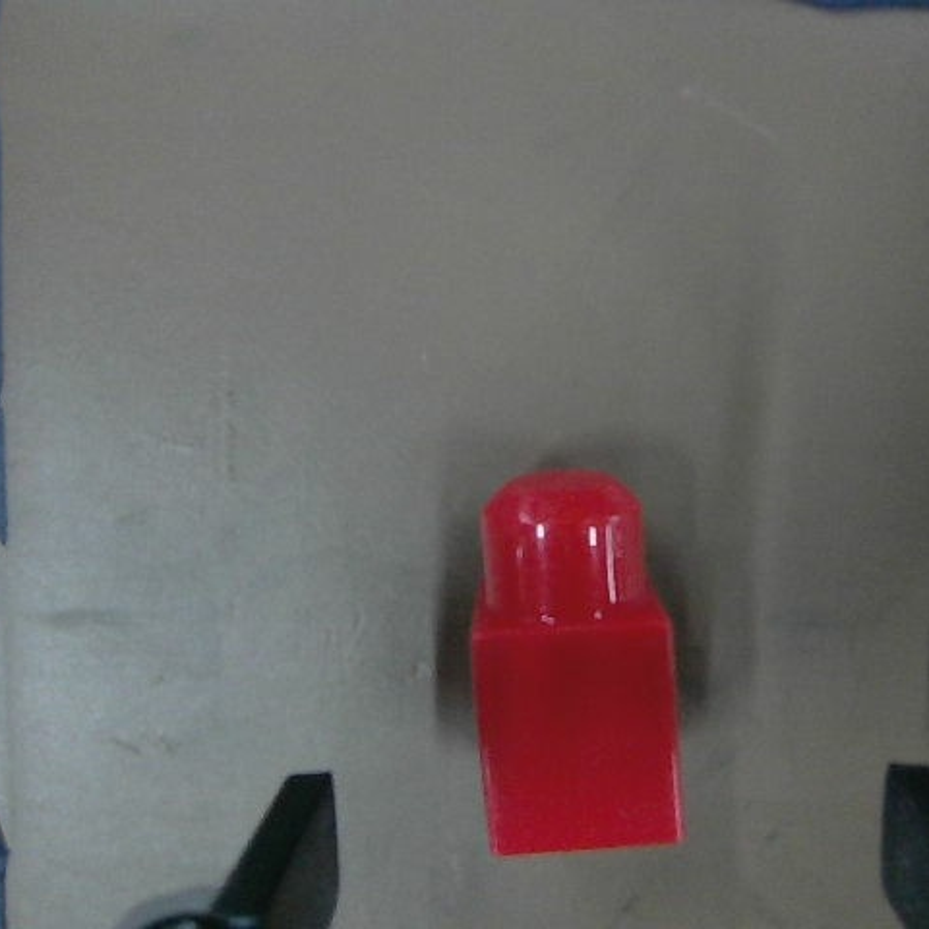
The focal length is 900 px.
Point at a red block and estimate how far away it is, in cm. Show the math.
Location: (575, 666)
Edges: (561, 473), (585, 848)
Size in pixels = sqrt((585 - 561)^2 + (848 - 473)^2) = 376 px
Physical size ≈ 5.9 cm
Distance from the camera = focal length * physical size / size in pixels = 900 * 5.9 / 376 = 14.1 cm
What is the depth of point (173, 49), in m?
0.152
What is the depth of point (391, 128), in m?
0.154
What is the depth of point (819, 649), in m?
0.171
